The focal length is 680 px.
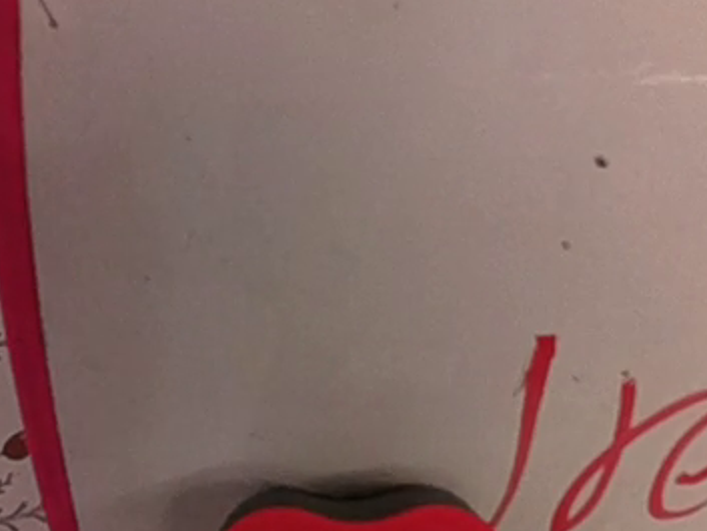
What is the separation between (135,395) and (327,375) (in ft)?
0.094

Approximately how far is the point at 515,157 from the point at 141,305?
0.164 ft

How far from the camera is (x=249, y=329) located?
3.39 inches

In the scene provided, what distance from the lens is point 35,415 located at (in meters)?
0.097

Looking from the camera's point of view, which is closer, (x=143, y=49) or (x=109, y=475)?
(x=143, y=49)

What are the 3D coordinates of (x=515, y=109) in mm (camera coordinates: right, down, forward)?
(17, -16, 69)

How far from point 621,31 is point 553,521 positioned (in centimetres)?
7.2

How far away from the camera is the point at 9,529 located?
5.65 inches

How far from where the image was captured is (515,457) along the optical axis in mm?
92

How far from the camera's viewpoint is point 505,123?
7.0 centimetres

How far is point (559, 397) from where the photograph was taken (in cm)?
8.7

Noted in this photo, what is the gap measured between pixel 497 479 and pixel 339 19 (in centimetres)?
6.6

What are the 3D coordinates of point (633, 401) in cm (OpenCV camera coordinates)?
(3.8, 1.8, 8.6)

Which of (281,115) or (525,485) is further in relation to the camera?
(525,485)

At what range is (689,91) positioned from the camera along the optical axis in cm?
6.6

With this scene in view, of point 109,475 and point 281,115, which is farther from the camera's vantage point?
point 109,475

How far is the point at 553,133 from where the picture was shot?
0.070 m

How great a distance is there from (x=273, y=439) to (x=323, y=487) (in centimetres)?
1.1

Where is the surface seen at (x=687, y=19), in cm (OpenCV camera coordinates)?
(3.4, -2.6, 6.2)

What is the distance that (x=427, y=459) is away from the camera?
9.3cm

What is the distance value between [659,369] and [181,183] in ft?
0.213
